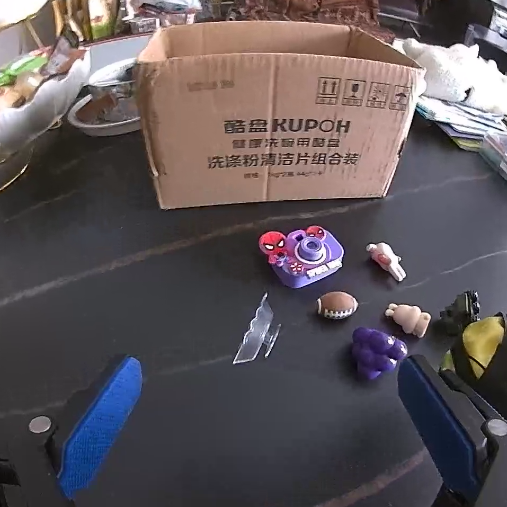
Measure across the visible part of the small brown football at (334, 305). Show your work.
True span ≈ 3.1 cm
Endpoints: (317, 305), (358, 305)
Span in the image = 358 − 317 = 41 px
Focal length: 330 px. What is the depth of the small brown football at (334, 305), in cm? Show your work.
Depth = focal length × true span / span in the image = 330 × 3.1 / 41 = 25.0 cm
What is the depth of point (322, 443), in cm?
18.6
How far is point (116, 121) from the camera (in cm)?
40.5
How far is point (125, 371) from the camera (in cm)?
10.1
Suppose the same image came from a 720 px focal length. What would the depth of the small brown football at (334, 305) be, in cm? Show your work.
Depth = focal length × true span / span in the image = 720 × 3.1 / 41 = 54.4 cm
